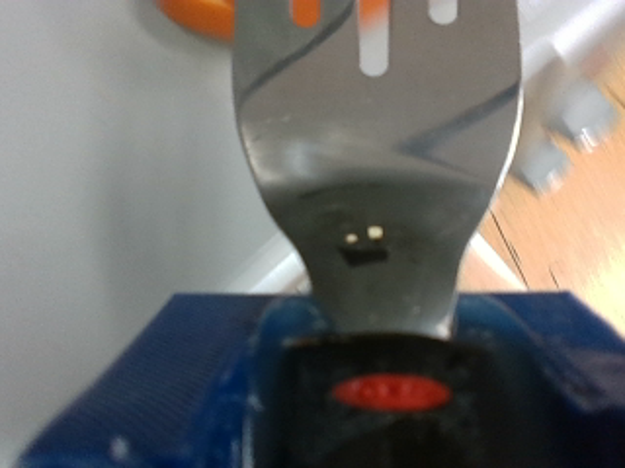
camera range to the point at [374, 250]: 9.1 cm
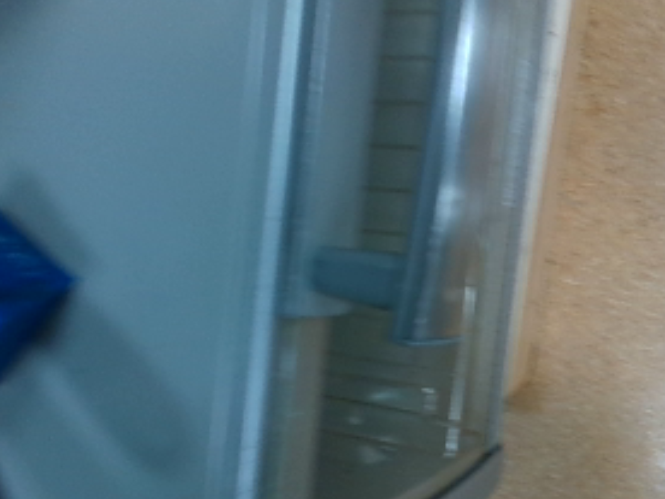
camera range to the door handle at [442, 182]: 17.0 cm
